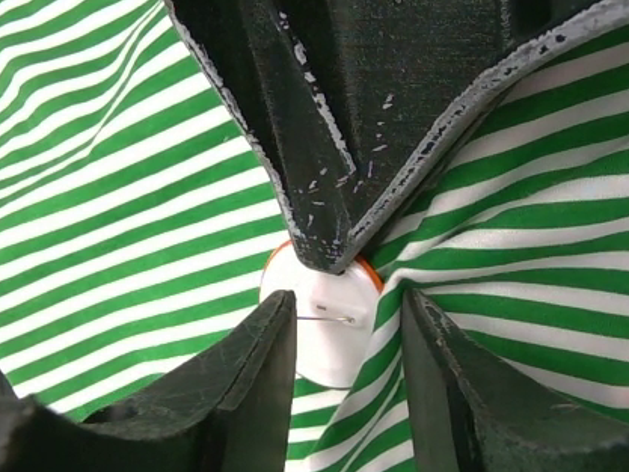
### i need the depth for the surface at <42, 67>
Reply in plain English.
Depth: 20.4 centimeters.

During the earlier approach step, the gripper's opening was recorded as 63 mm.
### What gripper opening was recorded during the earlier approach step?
63 mm

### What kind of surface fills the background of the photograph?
The background is a fabric surface with a striped pattern of green and white.

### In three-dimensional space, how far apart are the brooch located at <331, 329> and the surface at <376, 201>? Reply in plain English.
They're about 4.6 centimeters apart.

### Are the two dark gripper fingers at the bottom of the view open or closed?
The gripper fingers are open, with a visible gap between their tips.

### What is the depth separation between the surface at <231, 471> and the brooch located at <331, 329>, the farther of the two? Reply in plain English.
By about 8.2 centimeters.

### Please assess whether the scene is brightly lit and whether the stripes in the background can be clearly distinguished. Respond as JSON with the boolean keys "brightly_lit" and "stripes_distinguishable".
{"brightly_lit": true, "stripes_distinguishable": true}

